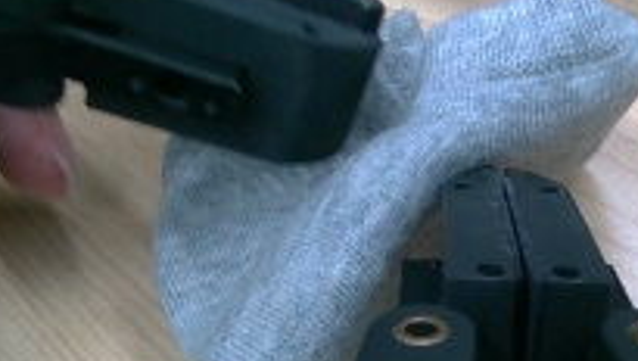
What distance separates the spot at (101, 281) from the camera? (Unit: cm)
15.3 centimeters

I'd like the distance from the camera to the spot at (135, 300). (Unit: cm)
14.8 centimeters

Need the closer of the spot at (586, 197) and the spot at (552, 262) to the camera.
the spot at (552, 262)

Estimate how far from the lens the spot at (583, 60) is. (Unit: cm)
8.7 centimeters

